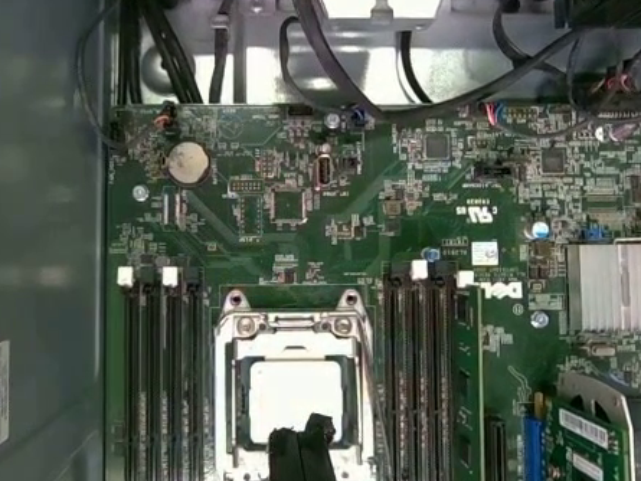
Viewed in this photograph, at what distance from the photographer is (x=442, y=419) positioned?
28.4cm

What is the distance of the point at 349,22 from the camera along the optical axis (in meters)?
0.208

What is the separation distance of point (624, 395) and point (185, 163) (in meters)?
0.209

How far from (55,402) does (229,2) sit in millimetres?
209

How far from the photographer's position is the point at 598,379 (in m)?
0.248

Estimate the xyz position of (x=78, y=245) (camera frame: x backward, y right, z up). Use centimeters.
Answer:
(-23.6, -10.4, -0.2)

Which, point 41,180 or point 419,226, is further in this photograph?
point 419,226

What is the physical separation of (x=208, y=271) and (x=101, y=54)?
0.118 meters

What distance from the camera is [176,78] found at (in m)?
0.288

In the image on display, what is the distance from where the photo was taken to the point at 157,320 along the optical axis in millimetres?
271

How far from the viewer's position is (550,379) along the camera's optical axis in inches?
11.56

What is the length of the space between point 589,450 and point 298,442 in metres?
0.154

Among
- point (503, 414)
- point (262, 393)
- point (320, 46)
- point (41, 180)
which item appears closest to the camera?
point (41, 180)

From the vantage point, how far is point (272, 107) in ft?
0.928

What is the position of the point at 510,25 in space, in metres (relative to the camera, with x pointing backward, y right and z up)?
(-0.311, 0.101, 0.115)

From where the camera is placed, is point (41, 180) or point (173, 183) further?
point (173, 183)

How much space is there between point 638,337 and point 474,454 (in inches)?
4.23

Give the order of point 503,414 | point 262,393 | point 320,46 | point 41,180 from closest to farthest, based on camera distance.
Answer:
point 41,180 → point 320,46 → point 262,393 → point 503,414

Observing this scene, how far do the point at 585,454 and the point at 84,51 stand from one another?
0.880 feet

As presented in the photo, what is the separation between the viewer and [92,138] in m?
0.258

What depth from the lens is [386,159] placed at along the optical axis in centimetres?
28.8

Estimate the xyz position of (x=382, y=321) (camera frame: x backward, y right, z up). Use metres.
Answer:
(-0.284, 0.030, -0.039)
